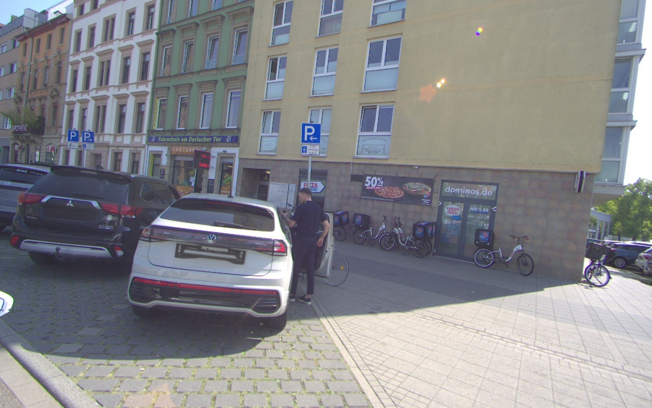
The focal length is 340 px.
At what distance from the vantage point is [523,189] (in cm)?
1118

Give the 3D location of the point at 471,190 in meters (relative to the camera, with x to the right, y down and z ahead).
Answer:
(5.18, -0.76, 12.03)

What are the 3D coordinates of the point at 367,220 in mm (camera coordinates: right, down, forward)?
(1660, 287, 13787)

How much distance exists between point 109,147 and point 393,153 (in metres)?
23.3

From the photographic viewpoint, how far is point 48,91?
3273 cm

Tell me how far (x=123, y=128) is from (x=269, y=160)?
15.0 meters

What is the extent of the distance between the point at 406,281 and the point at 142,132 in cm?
2268

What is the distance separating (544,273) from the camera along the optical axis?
10.8 meters

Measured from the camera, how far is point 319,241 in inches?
217

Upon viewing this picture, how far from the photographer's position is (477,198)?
1192 cm

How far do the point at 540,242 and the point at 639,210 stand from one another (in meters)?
92.0

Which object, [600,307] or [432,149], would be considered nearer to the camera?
[600,307]

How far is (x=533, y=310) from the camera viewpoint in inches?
258

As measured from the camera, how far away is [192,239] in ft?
10.6

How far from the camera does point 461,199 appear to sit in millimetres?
12221

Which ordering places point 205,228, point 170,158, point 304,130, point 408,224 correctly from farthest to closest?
point 170,158
point 408,224
point 304,130
point 205,228

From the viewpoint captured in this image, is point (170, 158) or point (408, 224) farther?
point (170, 158)

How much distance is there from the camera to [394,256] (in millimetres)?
11510

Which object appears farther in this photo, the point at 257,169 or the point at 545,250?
the point at 257,169

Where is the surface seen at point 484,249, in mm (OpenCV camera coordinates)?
(5253, 1154, 11222)

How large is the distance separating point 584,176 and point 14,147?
5075cm

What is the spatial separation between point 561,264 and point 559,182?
2494mm

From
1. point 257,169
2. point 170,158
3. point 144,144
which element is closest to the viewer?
point 257,169
